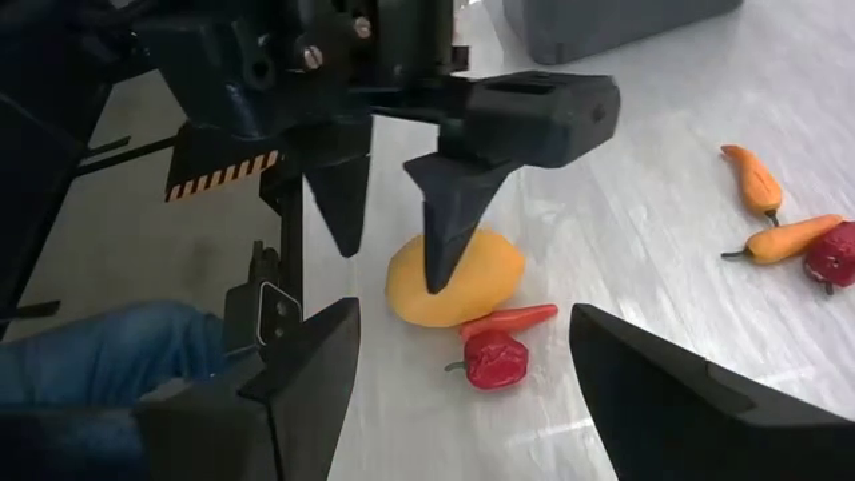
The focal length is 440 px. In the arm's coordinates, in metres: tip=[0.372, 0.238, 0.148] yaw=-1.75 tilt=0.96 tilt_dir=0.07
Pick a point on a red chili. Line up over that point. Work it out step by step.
Red chili: at (515, 321)
Spot straight below the gripper: (541, 419)
Offset right in the image ≈ -0.007 m
Offset up in the image ≈ 0.052 m
Image right, in the arm's axes = (cos(yaw), sin(yaw)) = (cos(-1.75), sin(-1.75)) = (-0.178, -0.984)
Image up, in the arm's axes = (-sin(yaw), cos(yaw)) = (0.984, -0.178)
Move = offset right * image right + offset up * image up = -0.007 * (-0.178, -0.984) + 0.052 * (0.984, -0.178) = (0.052, -0.002) m
New position = tip + move = (0.372, 0.238) + (0.052, -0.002) = (0.424, 0.236) m
Length of the move = sqrt(0.052^2 + (-0.002)^2) = 0.052 m
Lined up before moving (within 0.02 m)? 0.052 >= 0.02, so no
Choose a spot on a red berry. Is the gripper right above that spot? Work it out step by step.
Red berry: at (494, 361)
Spot straight below the gripper: (541, 419)
Offset right in the image ≈ -0.019 m
Offset up in the image ≈ 0.025 m
Image right, in the arm's axes = (cos(yaw), sin(yaw)) = (cos(-1.75), sin(-1.75)) = (-0.178, -0.984)
Image up, in the arm's axes = (-sin(yaw), cos(yaw)) = (0.984, -0.178)
Move = offset right * image right + offset up * image up = -0.019 * (-0.178, -0.984) + 0.025 * (0.984, -0.178) = (0.028, 0.014) m
New position = tip + move = (0.372, 0.238) + (0.028, 0.014) = (0.400, 0.252) m
Length of the move = sqrt(0.028^2 + 0.014^2) = 0.031 m
Lined up (within 0.02 m)? 0.031 >= 0.02, so no
